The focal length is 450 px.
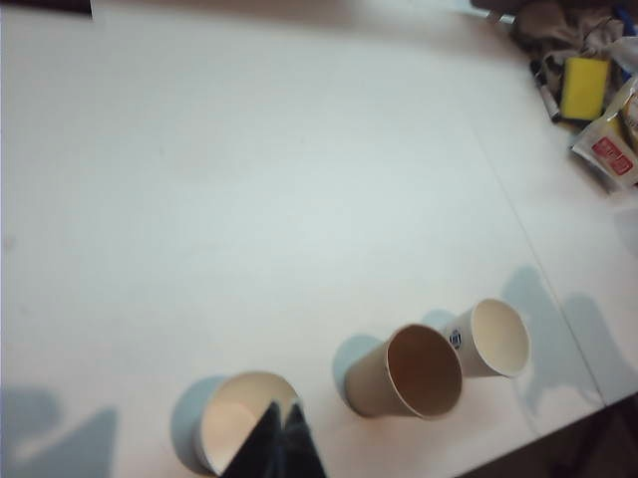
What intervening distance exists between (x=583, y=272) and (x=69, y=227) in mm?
662

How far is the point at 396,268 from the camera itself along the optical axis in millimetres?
522

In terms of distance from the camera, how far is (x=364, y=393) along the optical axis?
0.390m

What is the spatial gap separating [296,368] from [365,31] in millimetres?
535

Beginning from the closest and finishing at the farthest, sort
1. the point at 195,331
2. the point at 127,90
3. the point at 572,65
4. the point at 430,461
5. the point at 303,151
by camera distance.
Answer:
the point at 195,331 < the point at 430,461 < the point at 127,90 < the point at 303,151 < the point at 572,65

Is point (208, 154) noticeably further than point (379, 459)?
Yes

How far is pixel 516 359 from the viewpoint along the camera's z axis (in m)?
0.426

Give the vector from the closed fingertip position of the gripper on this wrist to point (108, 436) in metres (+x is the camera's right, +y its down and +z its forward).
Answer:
(-0.152, 0.107, 0.240)

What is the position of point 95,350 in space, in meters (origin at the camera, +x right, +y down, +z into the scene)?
(-0.182, 0.086, 0.356)

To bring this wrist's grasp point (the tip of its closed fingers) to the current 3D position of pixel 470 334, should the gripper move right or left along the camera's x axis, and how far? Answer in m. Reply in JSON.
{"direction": "right", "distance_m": 0.138}

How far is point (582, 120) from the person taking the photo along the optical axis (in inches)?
32.41

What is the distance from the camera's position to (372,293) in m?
0.492

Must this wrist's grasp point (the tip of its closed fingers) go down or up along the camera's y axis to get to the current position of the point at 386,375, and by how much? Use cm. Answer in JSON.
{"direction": "down", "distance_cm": 6.7}

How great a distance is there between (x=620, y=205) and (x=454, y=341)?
22.03 inches

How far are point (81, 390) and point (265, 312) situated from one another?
160mm

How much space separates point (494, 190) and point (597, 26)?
472 millimetres

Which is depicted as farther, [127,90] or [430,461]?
[127,90]

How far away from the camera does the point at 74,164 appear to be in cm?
41.6

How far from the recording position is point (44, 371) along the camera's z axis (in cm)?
33.5

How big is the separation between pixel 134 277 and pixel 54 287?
0.059 meters

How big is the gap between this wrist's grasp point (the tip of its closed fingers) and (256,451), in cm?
1.4

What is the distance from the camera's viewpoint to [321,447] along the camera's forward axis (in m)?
0.398

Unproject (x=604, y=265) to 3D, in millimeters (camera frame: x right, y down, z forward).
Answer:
(425, 39, 699)

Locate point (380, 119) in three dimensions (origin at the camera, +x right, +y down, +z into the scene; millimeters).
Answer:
(73, -167, 627)

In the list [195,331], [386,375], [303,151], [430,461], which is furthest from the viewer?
[303,151]

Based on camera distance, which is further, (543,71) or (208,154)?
(543,71)

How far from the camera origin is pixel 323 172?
1.770ft
